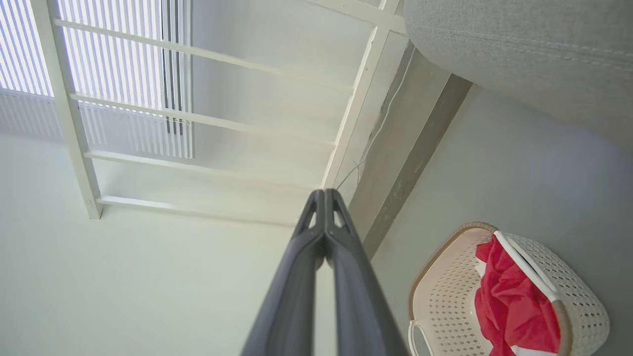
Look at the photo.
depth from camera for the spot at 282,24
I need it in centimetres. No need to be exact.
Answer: 81 centimetres
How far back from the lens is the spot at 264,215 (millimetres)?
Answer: 1014 millimetres
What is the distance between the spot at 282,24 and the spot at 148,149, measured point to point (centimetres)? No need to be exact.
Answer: 65 centimetres
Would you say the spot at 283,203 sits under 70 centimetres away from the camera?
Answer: No
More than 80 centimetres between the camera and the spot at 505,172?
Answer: No
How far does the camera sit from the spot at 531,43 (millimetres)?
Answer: 168 millimetres
